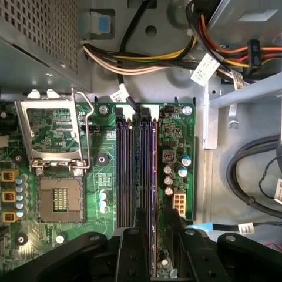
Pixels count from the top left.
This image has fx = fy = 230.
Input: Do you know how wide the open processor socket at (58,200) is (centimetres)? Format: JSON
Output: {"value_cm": 4.0}
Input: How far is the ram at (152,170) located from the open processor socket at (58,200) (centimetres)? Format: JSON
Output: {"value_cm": 8.8}
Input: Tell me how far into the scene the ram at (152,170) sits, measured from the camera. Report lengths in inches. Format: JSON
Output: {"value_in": 7.6}
